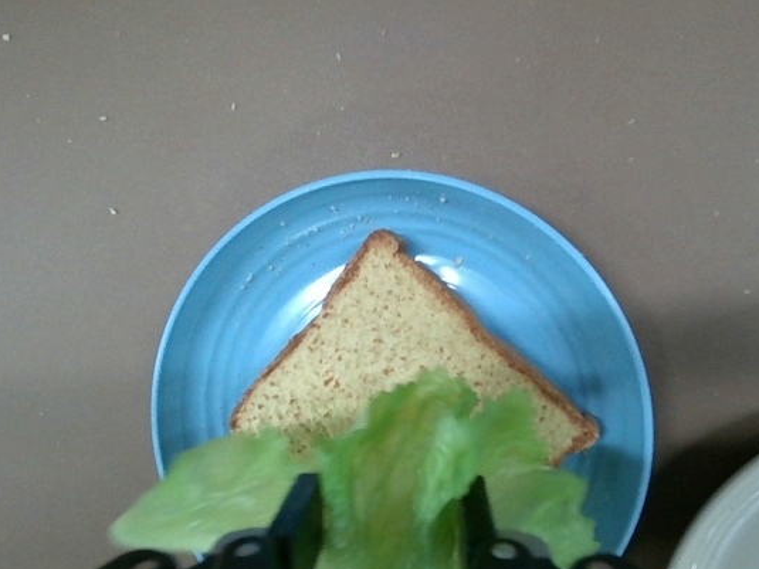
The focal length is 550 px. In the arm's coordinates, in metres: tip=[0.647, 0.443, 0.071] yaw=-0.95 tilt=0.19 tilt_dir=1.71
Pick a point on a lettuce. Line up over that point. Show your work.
Lettuce: at (397, 474)
Spot straight below the gripper: (391, 507)
Error right in the image ~ 0.006 m
Error up in the image ~ 0.018 m
Image right, in the arm's axes = (cos(yaw), sin(yaw)) = (cos(-0.95), sin(-0.95)) = (0.582, -0.813)
Image up, in the arm's axes = (-sin(yaw), cos(yaw)) = (0.813, 0.582)
Move = error right * image right + error up * image up = 0.006 * (0.582, -0.813) + 0.018 * (0.813, 0.582) = (0.018, 0.006) m
New position = tip + move = (0.647, 0.443) + (0.018, 0.006) = (0.665, 0.449) m
Distance to move = sqrt(0.018**2 + 0.006**2) = 0.019 m
Lined up to begin with (within 0.02 m)? 0.019 < 0.02, so yes
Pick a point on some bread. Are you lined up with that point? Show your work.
Bread: at (388, 325)
Spot straight below the gripper: (391, 507)
Error right in the image ~ -0.012 m
Error up in the image ~ 0.052 m
Image right, in the arm's axes = (cos(yaw), sin(yaw)) = (cos(-0.95), sin(-0.95)) = (0.582, -0.813)
Image up, in the arm's axes = (-sin(yaw), cos(yaw)) = (0.813, 0.582)
Move = error right * image right + error up * image up = -0.012 * (0.582, -0.813) + 0.052 * (0.813, 0.582) = (0.035, 0.040) m
New position = tip + move = (0.647, 0.443) + (0.035, 0.040) = (0.682, 0.483) m
Distance to move = sqrt(0.035**2 + 0.040**2) = 0.053 m
Lined up (within 0.02 m)? 0.053 >= 0.02, so no
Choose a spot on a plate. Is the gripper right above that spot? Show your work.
Plate: at (258, 287)
Spot straight below the gripper: (391, 507)
Error right in the image ~ -0.074 m
Error up in the image ~ 0.067 m
Image right, in the arm's axes = (cos(yaw), sin(yaw)) = (cos(-0.95), sin(-0.95)) = (0.582, -0.813)
Image up, in the arm's axes = (-sin(yaw), cos(yaw)) = (0.813, 0.582)
Move = error right * image right + error up * image up = -0.074 * (0.582, -0.813) + 0.067 * (0.813, 0.582) = (0.011, 0.099) m
New position = tip + move = (0.647, 0.443) + (0.011, 0.099) = (0.658, 0.542) m
Distance to move = sqrt(0.011**2 + 0.099**2) = 0.100 m
Lined up (within 0.02 m)? 0.100 >= 0.02, so no
